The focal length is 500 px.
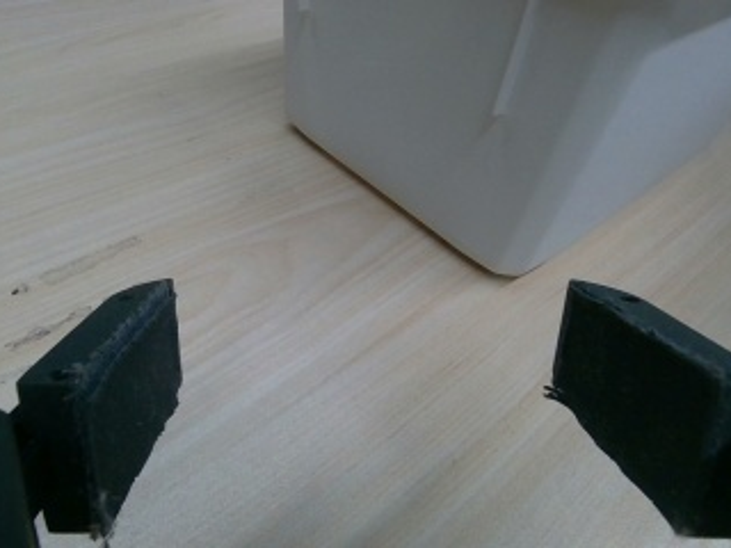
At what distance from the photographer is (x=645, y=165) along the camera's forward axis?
241mm

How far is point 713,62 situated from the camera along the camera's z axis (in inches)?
8.52

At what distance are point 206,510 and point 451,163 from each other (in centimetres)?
15.5

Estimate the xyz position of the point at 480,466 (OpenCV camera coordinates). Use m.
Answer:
(0.037, 0.063, 0.166)

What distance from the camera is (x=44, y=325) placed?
0.177 metres

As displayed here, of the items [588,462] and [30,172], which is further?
[30,172]

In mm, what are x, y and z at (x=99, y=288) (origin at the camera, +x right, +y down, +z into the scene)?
(-107, 6, 191)

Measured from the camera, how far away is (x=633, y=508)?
163 mm

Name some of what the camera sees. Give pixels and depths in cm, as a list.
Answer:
- box (480,113): 18.4 cm

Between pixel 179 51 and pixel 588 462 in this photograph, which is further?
pixel 179 51

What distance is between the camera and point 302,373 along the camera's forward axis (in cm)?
18.0

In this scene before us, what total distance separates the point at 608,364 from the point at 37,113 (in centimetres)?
30.6

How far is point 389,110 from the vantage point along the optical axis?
0.704 feet

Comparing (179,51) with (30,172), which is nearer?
(30,172)

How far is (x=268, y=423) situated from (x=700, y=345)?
0.127 meters

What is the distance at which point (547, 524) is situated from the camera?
0.156m

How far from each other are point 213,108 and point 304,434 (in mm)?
207

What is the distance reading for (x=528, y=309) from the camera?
0.700 ft
